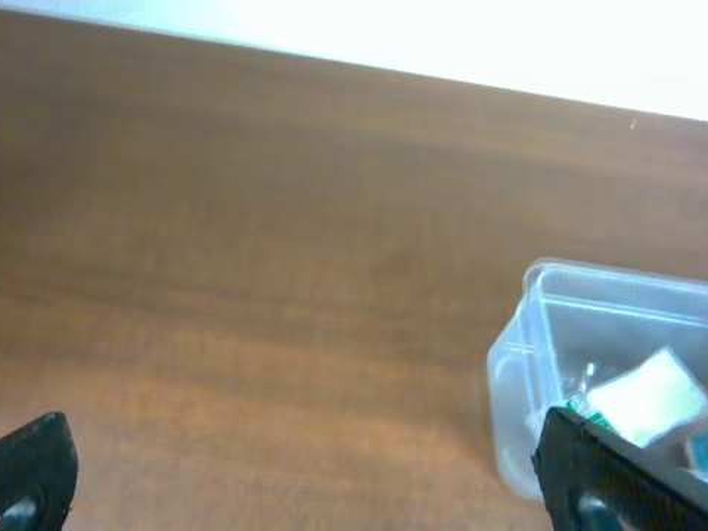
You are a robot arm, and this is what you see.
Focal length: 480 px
Operator: depth of the spot at [661, 345]
[m] No need to be exact. Answer in JSON.
Robot: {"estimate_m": 0.38}
Operator: depth of the spot at [226, 133]
[m] No need to be exact. Answer in JSON.
Robot: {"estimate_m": 0.50}
Operator: depth of the spot at [78, 155]
[m] No need to be exact. Answer in JSON.
Robot: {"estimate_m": 0.45}
Operator: depth of the spot at [106, 362]
[m] No need to be exact. Answer in JSON.
Robot: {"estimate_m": 0.33}
Operator: depth of the spot at [521, 211]
[m] No need to be exact. Answer in JSON.
Robot: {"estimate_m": 0.51}
